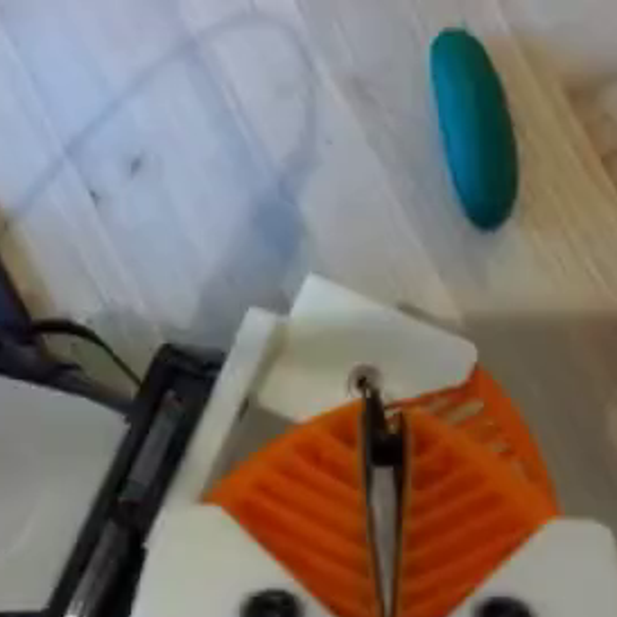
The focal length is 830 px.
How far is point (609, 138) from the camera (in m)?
0.38
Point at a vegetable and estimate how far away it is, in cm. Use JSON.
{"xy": [473, 125], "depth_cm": 35.9}
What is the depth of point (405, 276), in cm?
40.1
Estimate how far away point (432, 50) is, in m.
0.37
